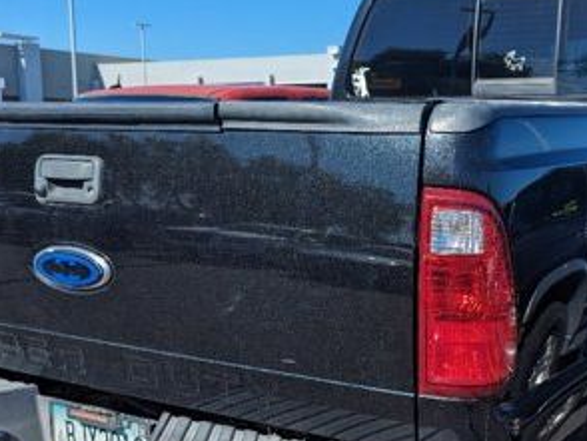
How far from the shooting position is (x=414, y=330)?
6.15 feet

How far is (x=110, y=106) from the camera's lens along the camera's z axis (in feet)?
7.60

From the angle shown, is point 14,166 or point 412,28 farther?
point 412,28

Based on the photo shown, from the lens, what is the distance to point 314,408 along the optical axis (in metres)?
2.04

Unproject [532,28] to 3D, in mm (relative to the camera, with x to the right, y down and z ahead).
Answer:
(1015, -818, 3974)

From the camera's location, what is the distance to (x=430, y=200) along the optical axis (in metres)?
1.84

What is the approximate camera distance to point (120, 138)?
2.25 meters

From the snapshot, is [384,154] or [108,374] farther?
[108,374]

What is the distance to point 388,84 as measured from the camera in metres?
4.47

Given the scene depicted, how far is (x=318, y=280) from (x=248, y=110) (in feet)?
1.32

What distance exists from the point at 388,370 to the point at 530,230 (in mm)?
410

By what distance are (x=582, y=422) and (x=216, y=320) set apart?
0.87 metres

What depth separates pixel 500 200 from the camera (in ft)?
6.01

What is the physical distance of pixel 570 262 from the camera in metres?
2.01

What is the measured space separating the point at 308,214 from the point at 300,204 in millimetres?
29

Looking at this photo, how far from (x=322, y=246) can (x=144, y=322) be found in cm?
55

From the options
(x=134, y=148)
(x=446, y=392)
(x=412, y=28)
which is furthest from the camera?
(x=412, y=28)

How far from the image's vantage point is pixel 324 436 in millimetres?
2063

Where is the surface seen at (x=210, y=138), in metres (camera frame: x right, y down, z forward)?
(-0.18, -0.18, 2.12)

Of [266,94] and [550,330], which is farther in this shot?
[266,94]

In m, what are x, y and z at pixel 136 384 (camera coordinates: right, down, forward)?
(-0.38, 0.40, 2.34)

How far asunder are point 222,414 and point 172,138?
64cm

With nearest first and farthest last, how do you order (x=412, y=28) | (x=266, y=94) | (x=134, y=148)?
1. (x=134, y=148)
2. (x=412, y=28)
3. (x=266, y=94)
